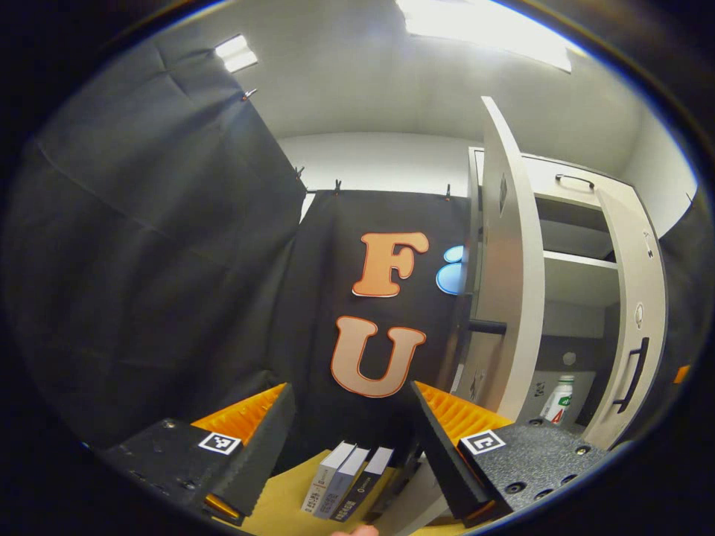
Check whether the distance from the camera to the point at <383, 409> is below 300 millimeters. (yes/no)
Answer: No
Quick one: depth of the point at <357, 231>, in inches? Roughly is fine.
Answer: 39 inches
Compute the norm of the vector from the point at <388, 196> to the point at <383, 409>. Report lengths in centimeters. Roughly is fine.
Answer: 100 centimeters
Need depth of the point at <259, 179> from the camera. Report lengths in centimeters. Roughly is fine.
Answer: 71 centimeters
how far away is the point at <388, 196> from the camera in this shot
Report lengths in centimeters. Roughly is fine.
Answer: 104 centimeters
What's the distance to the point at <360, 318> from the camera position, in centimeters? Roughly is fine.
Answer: 83 centimeters
